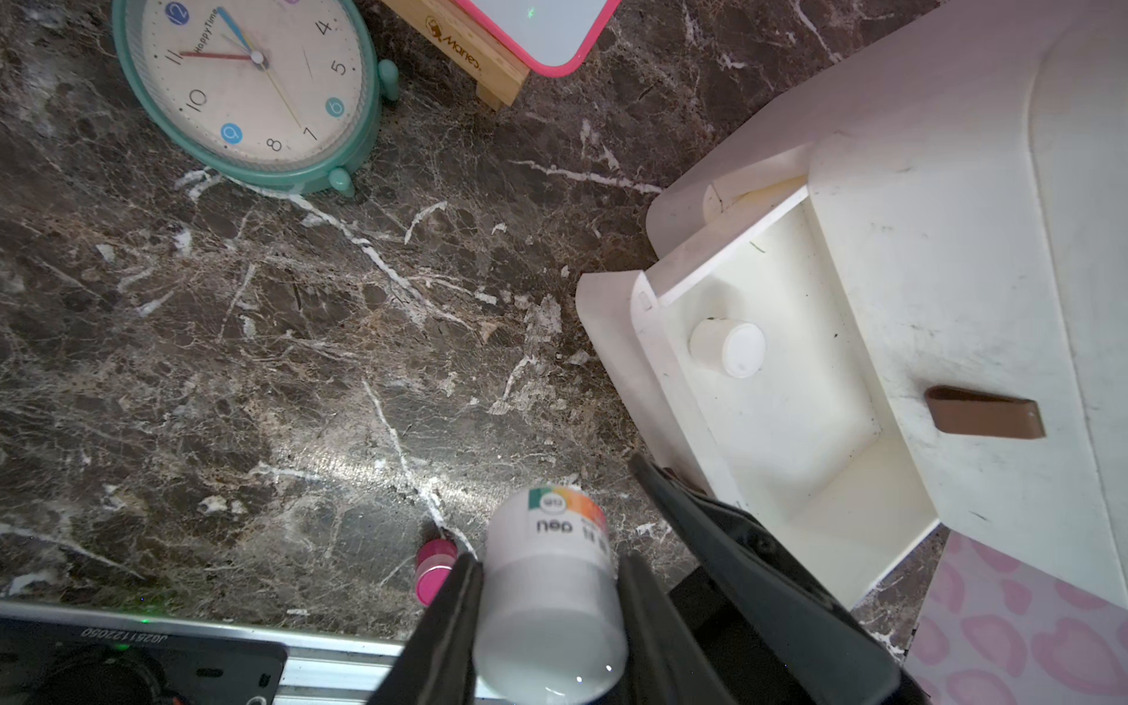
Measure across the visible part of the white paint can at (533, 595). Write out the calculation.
Actual size ≈ 2.6 cm
Opposite edges: (482, 595), (618, 595)
Size in pixels = 618 − 482 = 136 px
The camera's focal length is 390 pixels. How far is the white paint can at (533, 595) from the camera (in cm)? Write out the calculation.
Depth = focal length × actual size / size in pixels = 390 × 2.6 / 136 = 7.5 cm
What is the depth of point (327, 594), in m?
0.30
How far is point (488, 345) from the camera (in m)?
0.31
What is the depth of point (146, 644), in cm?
26.4
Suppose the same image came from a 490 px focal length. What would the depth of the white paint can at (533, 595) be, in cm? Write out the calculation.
Depth = focal length × actual size / size in pixels = 490 × 2.6 / 136 = 9.4 cm
